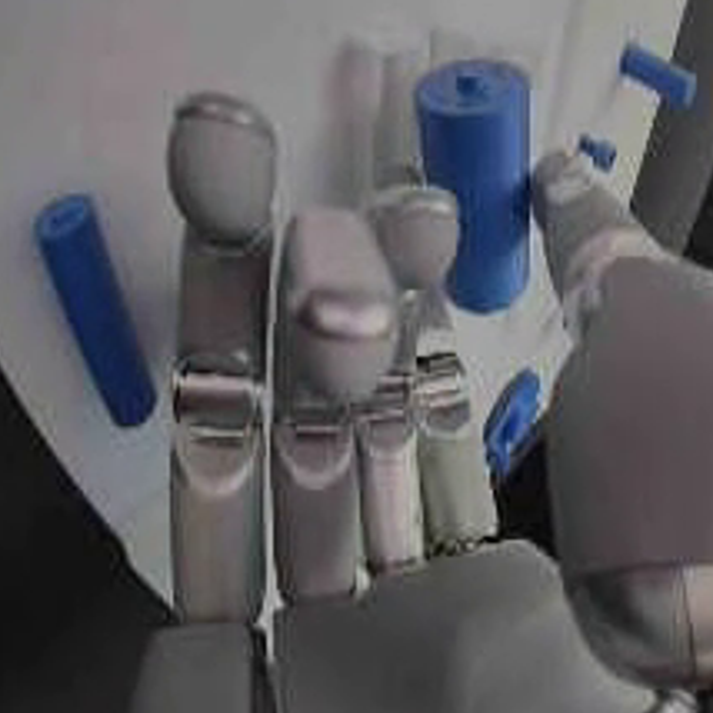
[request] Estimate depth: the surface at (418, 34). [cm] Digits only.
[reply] 12
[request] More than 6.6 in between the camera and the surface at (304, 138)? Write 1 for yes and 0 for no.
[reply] 0
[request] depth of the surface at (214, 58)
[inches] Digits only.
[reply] 4
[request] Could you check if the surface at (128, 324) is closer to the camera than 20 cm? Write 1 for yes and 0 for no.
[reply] 1
